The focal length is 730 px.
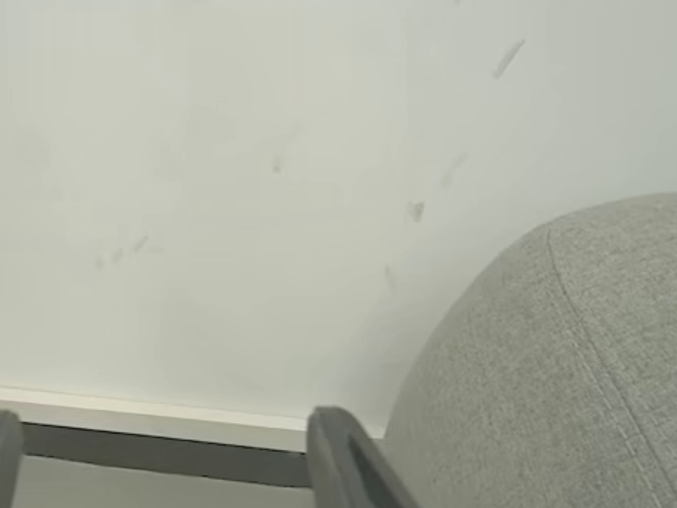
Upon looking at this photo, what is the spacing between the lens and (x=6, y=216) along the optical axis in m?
0.479

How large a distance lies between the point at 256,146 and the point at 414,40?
0.104m

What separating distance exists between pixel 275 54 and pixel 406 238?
0.138 m

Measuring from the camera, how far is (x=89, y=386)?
53.9cm

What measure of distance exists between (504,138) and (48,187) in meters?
0.283

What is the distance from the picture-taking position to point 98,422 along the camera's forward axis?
53.9 centimetres

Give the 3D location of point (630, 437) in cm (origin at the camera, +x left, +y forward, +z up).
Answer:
(-8.1, 21.4, -5.2)

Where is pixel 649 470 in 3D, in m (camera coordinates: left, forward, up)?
(-0.082, 0.201, -0.057)

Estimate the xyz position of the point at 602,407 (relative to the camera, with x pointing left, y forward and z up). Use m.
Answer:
(-0.077, 0.228, -0.046)

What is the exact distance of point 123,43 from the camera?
43.7 centimetres

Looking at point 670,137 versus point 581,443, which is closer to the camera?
point 581,443

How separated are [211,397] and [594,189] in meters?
0.287

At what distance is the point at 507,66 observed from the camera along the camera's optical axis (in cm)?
44.8

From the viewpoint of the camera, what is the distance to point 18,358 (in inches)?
20.72

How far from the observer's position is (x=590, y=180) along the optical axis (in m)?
0.475

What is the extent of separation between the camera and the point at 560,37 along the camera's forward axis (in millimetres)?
443

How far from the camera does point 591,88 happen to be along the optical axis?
0.454 meters

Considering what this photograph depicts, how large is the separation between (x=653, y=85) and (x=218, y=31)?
0.783ft

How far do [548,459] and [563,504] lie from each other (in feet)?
0.061

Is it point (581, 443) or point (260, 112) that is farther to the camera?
point (260, 112)

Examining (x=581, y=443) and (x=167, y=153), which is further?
(x=167, y=153)
